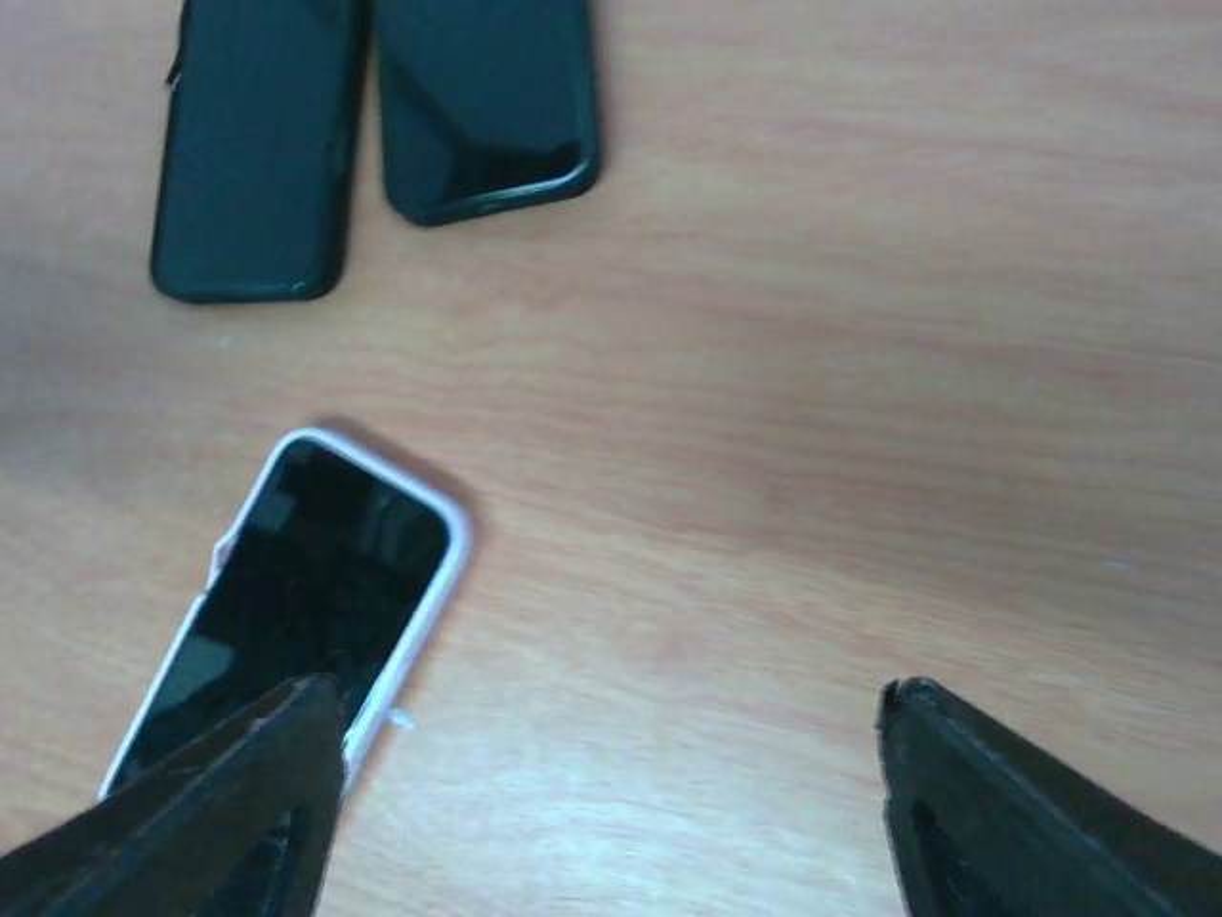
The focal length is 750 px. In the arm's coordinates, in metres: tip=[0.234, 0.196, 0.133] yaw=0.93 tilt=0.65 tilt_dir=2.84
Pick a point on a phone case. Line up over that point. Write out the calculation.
Phone case: pixel (264, 81)
Going straight down, the gripper lands at: (717, 637)
Error right in the picture ≈ -0.156 m
Error up in the picture ≈ 0.191 m
Picture right, in the arm's axes = (cos(yaw), sin(yaw)) = (cos(0.93), sin(0.93)) = (0.598, 0.802)
Picture up, in the arm's axes = (-sin(yaw), cos(yaw)) = (-0.802, 0.598)
Move = error right × picture right + error up × picture up = -0.156 × (0.598, 0.802) + 0.191 × (-0.802, 0.598) = (-0.246, -0.011) m
Goal = tip + move = (0.234, 0.196) + (-0.246, -0.011) = (-0.012, 0.185) m
Distance to move = √((-0.246)² + (-0.011)²) = 0.246 m
Lined up to begin with (within 0.02 m)? 0.246 ≥ 0.02, so no
